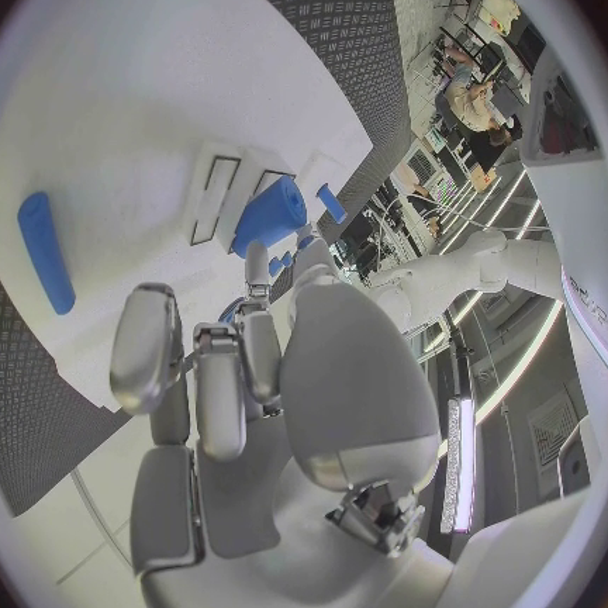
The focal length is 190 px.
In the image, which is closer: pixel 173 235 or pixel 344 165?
pixel 173 235

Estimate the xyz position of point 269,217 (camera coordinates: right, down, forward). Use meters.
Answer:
(-0.023, -0.046, 0.120)

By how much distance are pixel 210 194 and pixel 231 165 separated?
18mm

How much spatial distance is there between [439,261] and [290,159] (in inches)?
13.92

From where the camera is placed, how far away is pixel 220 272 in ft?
0.637

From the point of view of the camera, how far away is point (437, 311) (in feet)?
1.098

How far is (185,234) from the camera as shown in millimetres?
110

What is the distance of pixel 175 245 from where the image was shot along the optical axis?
0.112 metres

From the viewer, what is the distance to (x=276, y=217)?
118 millimetres

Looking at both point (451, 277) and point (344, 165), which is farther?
point (451, 277)

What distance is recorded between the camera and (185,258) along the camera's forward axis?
13.0 centimetres

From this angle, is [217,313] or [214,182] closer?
[214,182]

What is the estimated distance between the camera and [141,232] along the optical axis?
0.265 ft

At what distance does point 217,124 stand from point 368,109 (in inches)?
7.18

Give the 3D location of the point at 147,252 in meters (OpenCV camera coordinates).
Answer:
(-0.099, -0.026, 0.093)

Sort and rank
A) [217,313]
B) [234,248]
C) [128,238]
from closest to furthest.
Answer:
[128,238]
[234,248]
[217,313]

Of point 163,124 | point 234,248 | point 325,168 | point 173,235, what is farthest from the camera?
point 325,168

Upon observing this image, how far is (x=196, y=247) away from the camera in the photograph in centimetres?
13.2

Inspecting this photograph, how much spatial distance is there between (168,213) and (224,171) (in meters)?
0.040

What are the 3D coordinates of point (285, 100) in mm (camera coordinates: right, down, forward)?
(-10, -102, 92)

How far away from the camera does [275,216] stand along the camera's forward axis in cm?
11.8

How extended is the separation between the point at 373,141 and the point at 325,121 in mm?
164

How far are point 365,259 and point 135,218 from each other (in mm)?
1868
